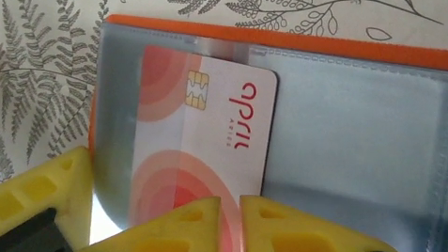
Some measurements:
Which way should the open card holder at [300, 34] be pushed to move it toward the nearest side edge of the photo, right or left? right
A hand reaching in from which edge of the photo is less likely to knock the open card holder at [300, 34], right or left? left
